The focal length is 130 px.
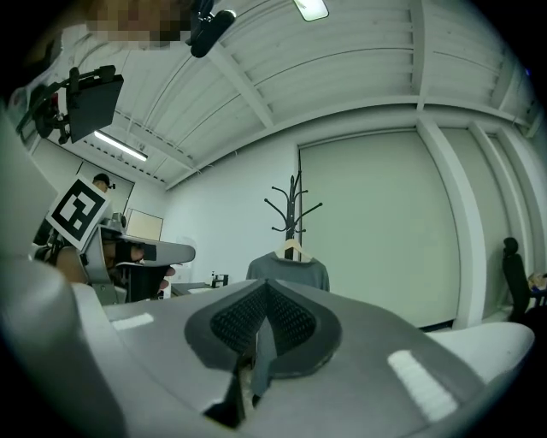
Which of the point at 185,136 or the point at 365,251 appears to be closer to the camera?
the point at 365,251

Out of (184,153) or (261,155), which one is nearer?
(261,155)

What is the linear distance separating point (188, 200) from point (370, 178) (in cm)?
328.1

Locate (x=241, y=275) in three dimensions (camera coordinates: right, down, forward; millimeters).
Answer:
(-351, 656, 1352)

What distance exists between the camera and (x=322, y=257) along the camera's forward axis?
3.751 feet

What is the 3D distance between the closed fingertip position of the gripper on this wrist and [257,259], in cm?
59.6

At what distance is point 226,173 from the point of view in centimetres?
209.3

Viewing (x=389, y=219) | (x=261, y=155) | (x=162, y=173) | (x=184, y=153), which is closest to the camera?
(x=389, y=219)

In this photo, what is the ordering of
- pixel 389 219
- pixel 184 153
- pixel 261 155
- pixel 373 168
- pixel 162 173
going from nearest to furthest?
pixel 389 219, pixel 373 168, pixel 261 155, pixel 184 153, pixel 162 173

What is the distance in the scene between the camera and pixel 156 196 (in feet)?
10.830

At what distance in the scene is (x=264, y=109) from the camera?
1.336 m

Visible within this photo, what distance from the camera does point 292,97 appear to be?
127.8cm

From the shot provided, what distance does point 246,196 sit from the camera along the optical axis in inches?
65.93

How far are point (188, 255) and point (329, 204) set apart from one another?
1.314 m

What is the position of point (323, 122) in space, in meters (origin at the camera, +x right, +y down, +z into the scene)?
(0.652, -1.205, 1.380)

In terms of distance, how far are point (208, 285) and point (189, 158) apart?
2.677 metres

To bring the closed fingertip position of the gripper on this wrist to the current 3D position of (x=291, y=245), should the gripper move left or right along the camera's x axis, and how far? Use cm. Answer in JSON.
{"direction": "right", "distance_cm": 11.3}

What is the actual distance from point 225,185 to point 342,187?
1.712 meters

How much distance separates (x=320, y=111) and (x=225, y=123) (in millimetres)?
1404

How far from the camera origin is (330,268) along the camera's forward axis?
3.533 feet

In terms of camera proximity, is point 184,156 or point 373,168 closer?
point 373,168

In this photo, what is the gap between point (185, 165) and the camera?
2450 millimetres

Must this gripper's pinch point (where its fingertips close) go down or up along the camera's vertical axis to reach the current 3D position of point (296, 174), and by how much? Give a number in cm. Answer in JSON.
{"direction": "up", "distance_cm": 54.0}

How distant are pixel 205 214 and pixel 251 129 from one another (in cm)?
158.4

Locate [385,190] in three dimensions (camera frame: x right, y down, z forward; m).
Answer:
(1.111, -0.258, 1.014)

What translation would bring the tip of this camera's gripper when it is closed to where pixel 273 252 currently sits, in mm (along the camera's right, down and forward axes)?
(13, 151, 602)

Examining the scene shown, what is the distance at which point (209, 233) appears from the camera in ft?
6.090
